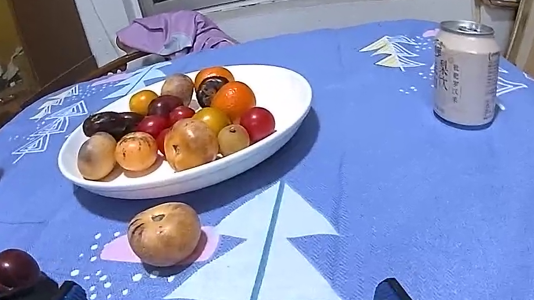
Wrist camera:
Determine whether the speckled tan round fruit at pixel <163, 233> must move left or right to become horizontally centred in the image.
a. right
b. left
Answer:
a
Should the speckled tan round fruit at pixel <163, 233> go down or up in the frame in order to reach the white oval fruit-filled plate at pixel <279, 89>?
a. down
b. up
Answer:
b
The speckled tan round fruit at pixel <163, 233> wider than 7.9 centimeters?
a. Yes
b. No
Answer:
b
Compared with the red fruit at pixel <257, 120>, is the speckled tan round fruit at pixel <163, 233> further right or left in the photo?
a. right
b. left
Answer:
b
